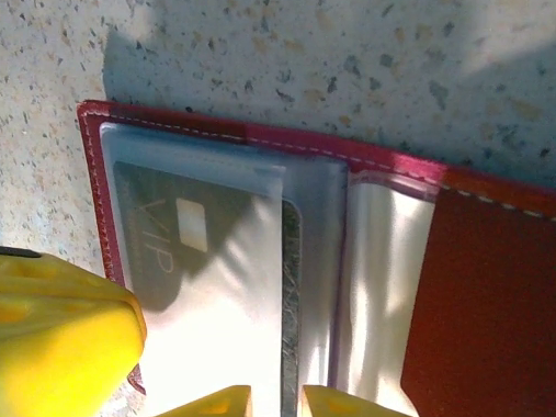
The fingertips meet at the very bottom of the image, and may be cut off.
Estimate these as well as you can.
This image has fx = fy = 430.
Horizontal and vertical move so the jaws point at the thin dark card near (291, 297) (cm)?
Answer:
right by 0.3, then up by 2.7
